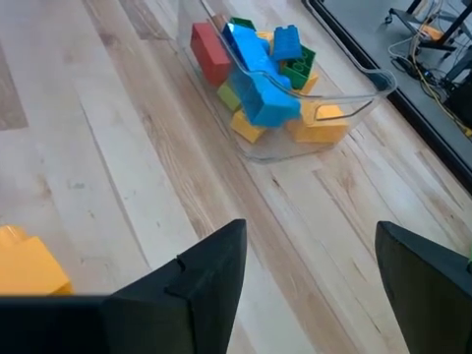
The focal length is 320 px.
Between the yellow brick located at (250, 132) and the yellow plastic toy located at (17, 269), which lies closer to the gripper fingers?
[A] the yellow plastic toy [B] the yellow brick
A
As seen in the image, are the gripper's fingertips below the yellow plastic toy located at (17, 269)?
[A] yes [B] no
B
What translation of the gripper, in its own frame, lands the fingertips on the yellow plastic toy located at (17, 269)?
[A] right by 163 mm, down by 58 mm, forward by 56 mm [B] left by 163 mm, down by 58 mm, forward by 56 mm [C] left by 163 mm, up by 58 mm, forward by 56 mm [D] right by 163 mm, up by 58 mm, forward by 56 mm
B
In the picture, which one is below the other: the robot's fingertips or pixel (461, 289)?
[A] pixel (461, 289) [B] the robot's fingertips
A
